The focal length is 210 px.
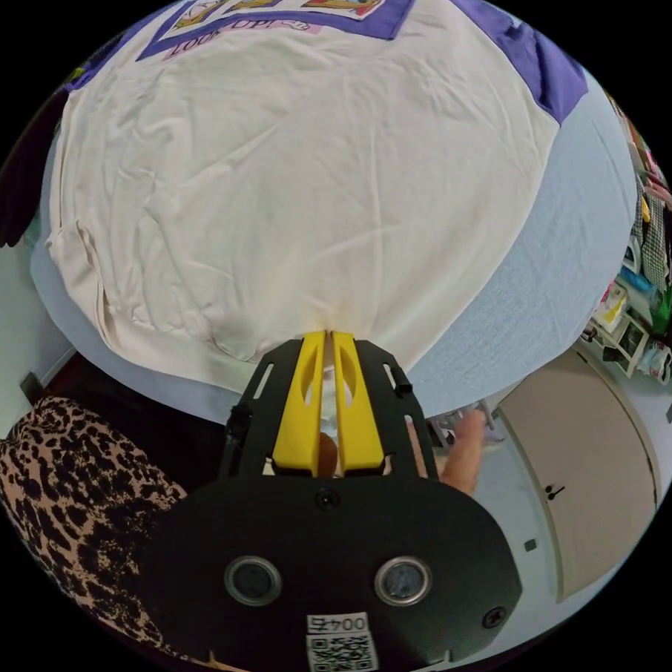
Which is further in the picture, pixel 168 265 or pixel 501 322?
pixel 501 322

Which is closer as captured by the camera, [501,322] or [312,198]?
[312,198]

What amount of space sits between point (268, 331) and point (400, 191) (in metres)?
0.19

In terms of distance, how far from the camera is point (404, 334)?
22.1 cm

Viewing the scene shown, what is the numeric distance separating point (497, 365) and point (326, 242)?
30.8cm

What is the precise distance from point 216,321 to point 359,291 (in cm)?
15.6

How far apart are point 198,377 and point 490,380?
0.46 m

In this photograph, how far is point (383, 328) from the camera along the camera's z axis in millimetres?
219

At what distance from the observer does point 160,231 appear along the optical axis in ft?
0.47

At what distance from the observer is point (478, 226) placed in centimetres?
15.8

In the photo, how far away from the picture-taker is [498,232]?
0.16 metres

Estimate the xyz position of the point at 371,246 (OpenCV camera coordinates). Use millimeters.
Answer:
(33, -81, 175)

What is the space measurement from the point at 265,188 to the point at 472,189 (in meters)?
0.19

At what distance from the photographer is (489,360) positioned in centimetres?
26.1

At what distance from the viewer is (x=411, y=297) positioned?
0.20m

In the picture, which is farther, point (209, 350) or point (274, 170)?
point (209, 350)

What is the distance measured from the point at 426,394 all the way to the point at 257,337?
0.25 m

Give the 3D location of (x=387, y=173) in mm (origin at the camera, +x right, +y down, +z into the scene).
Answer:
(44, -137, 140)

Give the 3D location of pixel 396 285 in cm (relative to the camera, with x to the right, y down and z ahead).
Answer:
(5.9, -5.0, 19.5)

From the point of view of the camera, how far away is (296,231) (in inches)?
6.49

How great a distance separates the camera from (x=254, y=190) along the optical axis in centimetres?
14.2
